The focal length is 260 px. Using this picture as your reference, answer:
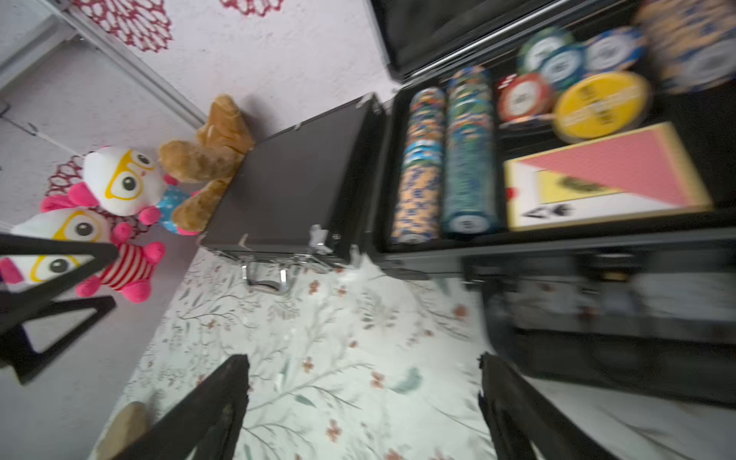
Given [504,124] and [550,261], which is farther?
[504,124]

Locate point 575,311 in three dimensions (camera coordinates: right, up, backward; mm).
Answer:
(138, -52, -168)

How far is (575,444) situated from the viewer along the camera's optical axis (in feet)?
0.197

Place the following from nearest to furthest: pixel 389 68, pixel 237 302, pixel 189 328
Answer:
1. pixel 389 68
2. pixel 237 302
3. pixel 189 328

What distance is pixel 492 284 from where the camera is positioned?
0.166 meters

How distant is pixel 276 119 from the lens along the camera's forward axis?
1.966ft

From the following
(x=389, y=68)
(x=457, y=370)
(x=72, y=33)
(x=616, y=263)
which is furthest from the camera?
(x=72, y=33)

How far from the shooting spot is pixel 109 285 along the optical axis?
47.0cm

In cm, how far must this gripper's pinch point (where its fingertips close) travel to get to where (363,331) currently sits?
15.9

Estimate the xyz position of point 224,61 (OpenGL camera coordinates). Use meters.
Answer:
(-0.278, 0.301, -0.507)

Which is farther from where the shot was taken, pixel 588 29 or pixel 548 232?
pixel 588 29

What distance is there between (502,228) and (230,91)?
61.0 cm

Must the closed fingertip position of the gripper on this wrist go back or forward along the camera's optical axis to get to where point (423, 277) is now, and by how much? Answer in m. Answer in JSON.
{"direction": "forward", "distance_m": 0.128}

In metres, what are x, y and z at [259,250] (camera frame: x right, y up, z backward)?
(-0.131, -0.028, -0.319)

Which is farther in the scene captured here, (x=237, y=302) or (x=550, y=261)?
(x=237, y=302)

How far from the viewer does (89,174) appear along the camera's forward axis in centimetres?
43.9

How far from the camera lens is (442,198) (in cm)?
23.2

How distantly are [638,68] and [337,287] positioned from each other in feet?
1.037

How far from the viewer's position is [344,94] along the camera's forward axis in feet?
1.658

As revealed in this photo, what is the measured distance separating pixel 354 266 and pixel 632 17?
32.3 centimetres

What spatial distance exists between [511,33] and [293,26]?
338 millimetres

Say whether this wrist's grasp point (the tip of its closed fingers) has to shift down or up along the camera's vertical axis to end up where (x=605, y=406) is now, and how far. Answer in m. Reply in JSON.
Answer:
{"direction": "down", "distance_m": 0.044}

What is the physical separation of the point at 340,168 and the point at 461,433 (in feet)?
0.800

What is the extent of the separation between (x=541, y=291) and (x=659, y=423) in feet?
0.252

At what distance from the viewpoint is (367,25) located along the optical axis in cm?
39.9

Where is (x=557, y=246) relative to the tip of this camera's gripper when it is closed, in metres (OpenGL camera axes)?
(0.108, 0.039, -0.050)

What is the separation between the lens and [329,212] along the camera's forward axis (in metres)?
0.269
